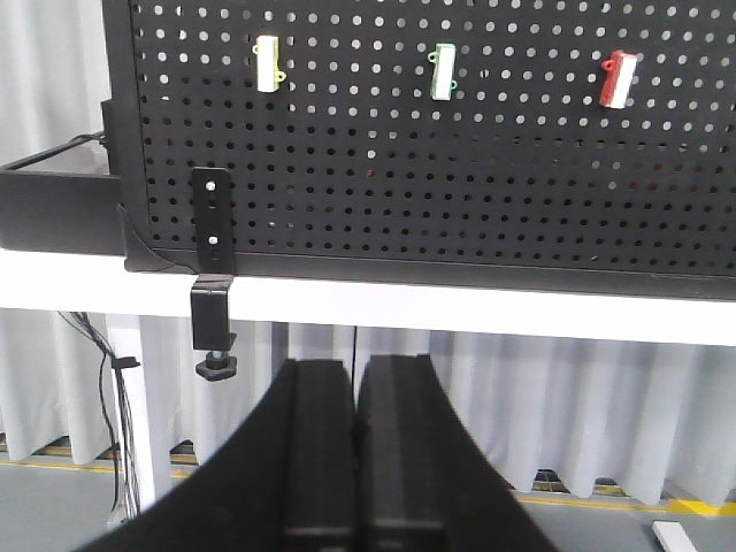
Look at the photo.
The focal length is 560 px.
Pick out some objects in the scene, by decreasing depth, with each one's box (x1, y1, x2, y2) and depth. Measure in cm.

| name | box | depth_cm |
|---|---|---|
| black metal bracket | [191, 168, 237, 382] | 45.1 |
| black pegboard | [129, 0, 736, 276] | 43.4 |
| green and white clip | [252, 36, 286, 93] | 40.5 |
| green and white clip | [428, 44, 458, 101] | 40.4 |
| red and white clip | [600, 51, 638, 109] | 40.2 |

